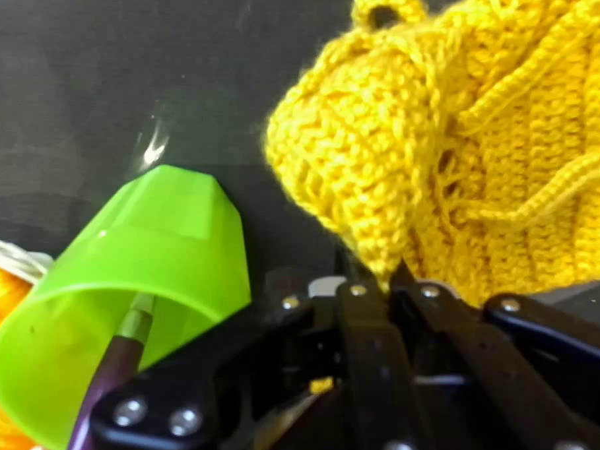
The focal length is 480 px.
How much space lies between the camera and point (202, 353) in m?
0.10

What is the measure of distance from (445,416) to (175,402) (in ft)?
0.16

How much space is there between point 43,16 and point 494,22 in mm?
179

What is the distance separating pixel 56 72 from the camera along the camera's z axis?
21.4 centimetres

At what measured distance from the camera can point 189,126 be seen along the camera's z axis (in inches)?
9.00

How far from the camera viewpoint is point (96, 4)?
20.1cm

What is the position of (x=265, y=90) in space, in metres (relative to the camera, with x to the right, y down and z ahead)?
(-0.016, -0.062, 0.222)

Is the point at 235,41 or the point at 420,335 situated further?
the point at 235,41

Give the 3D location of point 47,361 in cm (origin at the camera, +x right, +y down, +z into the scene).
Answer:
(-9.0, 4.9, 17.1)

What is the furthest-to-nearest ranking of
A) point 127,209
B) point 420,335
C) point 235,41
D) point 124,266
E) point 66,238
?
point 66,238 → point 235,41 → point 127,209 → point 124,266 → point 420,335

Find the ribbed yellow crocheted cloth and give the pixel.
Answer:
(505, 150)

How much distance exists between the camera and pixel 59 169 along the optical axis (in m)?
0.24

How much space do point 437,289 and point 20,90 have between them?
201 mm

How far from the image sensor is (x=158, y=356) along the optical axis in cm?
19.2

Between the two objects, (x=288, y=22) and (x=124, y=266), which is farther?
(x=288, y=22)

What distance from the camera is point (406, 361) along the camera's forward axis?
3.71 inches

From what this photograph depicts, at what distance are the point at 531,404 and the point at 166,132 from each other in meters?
0.20

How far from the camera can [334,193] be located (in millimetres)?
136
